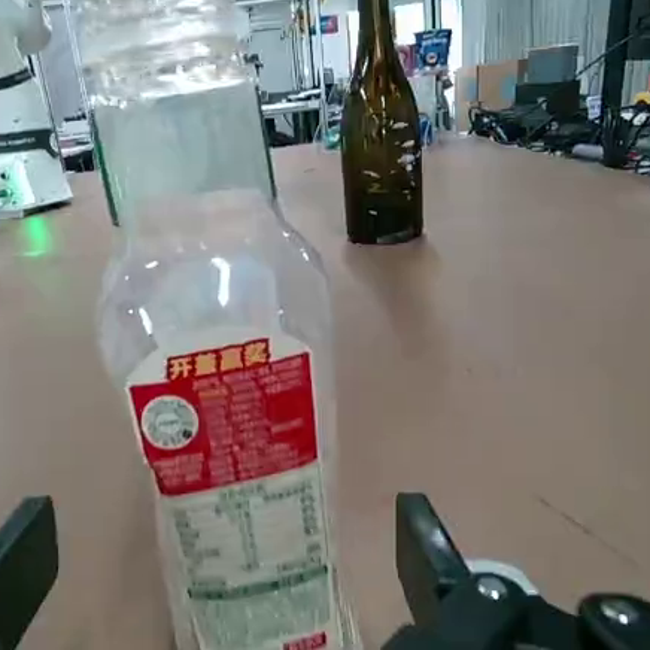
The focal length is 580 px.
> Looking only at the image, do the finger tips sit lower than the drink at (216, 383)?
yes
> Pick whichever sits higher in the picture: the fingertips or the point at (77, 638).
the fingertips
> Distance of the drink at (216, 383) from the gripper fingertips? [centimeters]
4.5 cm
